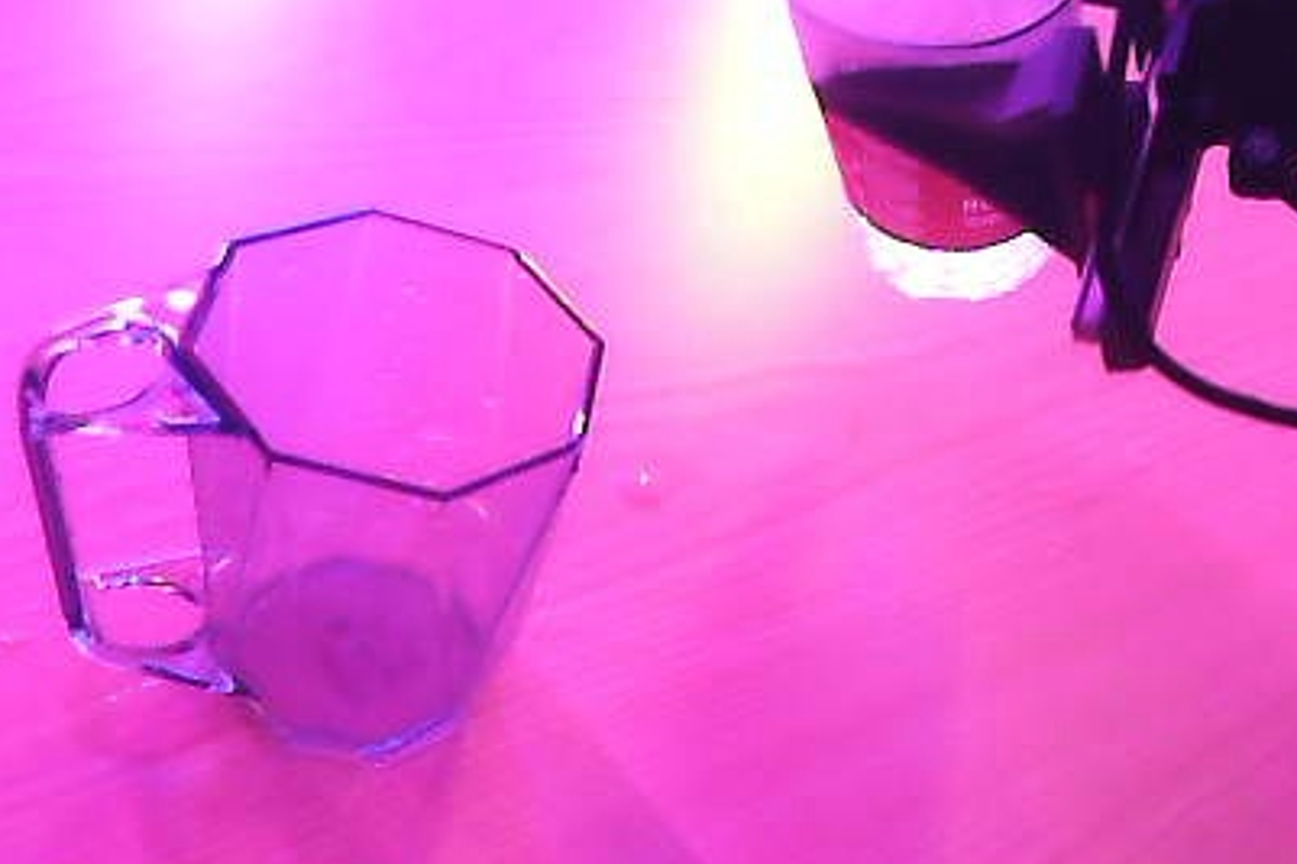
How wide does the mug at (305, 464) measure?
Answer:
about 3.9 inches
